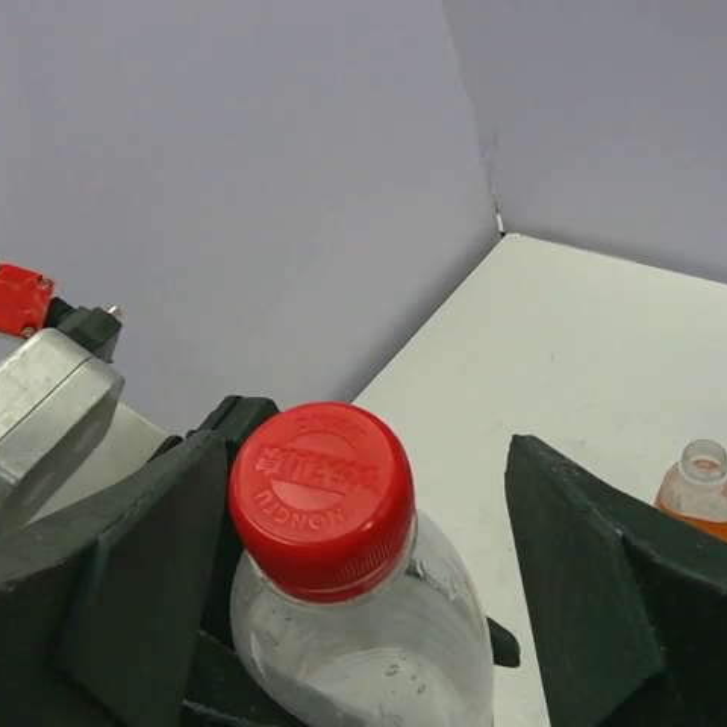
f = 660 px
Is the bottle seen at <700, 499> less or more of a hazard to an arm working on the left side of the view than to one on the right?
Less.
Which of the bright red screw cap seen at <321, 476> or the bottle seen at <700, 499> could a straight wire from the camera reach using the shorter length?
The bright red screw cap.
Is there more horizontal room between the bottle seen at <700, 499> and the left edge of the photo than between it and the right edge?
Yes.
